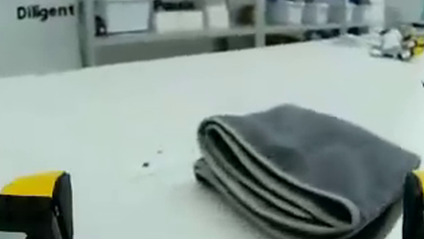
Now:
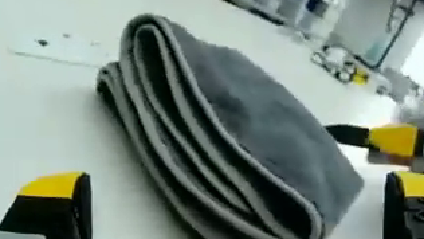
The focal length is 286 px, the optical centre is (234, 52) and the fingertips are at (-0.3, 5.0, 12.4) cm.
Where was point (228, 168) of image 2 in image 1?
[292, 195]
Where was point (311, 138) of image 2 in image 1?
[354, 147]
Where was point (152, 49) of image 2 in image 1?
[219, 139]
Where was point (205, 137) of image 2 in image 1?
[273, 181]
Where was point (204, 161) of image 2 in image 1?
[276, 197]
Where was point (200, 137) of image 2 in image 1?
[269, 183]
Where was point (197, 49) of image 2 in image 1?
[249, 123]
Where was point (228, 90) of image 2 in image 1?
[278, 144]
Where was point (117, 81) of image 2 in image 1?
[206, 170]
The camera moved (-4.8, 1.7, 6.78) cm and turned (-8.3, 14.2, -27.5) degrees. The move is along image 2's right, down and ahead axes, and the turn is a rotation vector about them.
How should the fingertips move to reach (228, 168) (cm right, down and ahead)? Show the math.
In image 1: (292, 195)
Lens distortion: large, but it mostly cancels out here
Without the rotation = (292, 195) rotated by (8.3, -14.2, 27.5) degrees = (162, 142)
Disparity in x = 162 - 228 = -66 px
Pixels from centre = 162 - 234 = -72 px
Depth = (focal length × move right - pixels from centre × move ahead) / disparity = (286 × (-4.8) - (-72) × 6.78) / (-66) = (-1372.8 - (-488.16)) / (-66) = -884.64 / (-66) = 13.4 cm
Right of the camera ≈ -0.3 cm
Down from the camera ≈ 5.8 cm
From the fingertips = (right, down, depth) - fingertips = (-0.3, 5.8, 13.4) - (-0.3, 5.0, 12.4) = (0.0, 0.8, 1.0) cm
Is that point where the fingertips would close? maybe
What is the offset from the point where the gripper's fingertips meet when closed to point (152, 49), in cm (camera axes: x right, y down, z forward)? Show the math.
In image 1: (219, 139)
Lens distortion: small
Without the rotation = (219, 139) rotated by (8.3, -14.2, 27.5) degrees = (119, 66)
Disparity in x = 119 - 152 = -33 px
Pixels from centre = 119 - 234 = -115 px
Depth = (focal length × move right - pixels from centre × move ahead) / disparity = (286 × (-4.8) - (-115) × 6.78) / (-33) = (-1372.8 - (-779.7)) / (-33) = -593.1 / (-33) = 18.0 cm
Right of the camera ≈ -5.3 cm
Down from the camera ≈ -0.2 cm
From the fingertips = (right, down, depth) - fingertips = (-5.3, -0.2, 18.0) - (-0.3, 5.0, 12.4) = (-5.0, -5.2, 5.6) cm
Is that point where the fingertips would close? no
